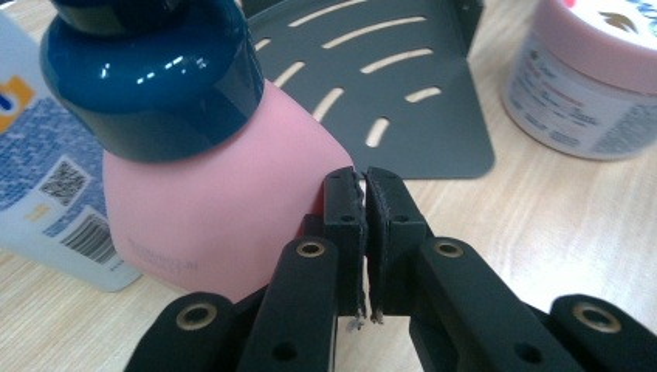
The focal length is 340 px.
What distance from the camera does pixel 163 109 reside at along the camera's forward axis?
6.7 centimetres

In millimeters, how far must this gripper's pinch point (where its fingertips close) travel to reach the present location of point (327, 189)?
21

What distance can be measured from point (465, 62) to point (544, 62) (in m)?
0.072

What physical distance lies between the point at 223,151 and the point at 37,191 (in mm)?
76

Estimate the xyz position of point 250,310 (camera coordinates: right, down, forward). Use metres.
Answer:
(-0.015, 0.024, 0.065)

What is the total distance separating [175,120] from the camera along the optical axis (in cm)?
7.0

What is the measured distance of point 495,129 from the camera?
8.20 inches

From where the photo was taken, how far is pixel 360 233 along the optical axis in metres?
0.080

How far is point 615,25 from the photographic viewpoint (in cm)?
14.6

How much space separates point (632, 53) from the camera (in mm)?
141

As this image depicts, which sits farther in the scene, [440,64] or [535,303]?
[440,64]

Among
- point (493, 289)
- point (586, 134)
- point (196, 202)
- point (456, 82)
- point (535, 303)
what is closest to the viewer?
point (493, 289)

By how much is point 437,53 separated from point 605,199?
0.463ft

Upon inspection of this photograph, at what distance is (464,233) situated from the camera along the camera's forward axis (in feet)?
0.569

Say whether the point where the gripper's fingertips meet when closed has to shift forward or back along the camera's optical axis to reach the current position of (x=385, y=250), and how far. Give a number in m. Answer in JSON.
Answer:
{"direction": "back", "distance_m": 0.034}

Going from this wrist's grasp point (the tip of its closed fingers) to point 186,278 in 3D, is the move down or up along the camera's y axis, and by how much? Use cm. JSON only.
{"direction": "down", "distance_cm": 2.0}

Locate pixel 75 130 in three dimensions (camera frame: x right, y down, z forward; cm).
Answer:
(-9.0, -2.0, 11.8)

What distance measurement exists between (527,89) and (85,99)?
205 mm

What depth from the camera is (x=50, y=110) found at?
11.0 centimetres

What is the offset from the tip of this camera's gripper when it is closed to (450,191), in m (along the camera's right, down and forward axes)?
(0.058, -0.005, 0.073)

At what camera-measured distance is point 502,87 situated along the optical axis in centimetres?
22.0

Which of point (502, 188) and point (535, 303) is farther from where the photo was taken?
point (502, 188)

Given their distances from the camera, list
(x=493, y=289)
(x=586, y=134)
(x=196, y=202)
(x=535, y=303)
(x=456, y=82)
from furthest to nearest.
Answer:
1. (x=456, y=82)
2. (x=586, y=134)
3. (x=535, y=303)
4. (x=196, y=202)
5. (x=493, y=289)

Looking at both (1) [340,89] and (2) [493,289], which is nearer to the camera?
(2) [493,289]

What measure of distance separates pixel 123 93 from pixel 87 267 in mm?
113

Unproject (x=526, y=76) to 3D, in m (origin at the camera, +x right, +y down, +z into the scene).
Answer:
(0.111, -0.062, 0.187)

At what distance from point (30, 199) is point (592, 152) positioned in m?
0.258
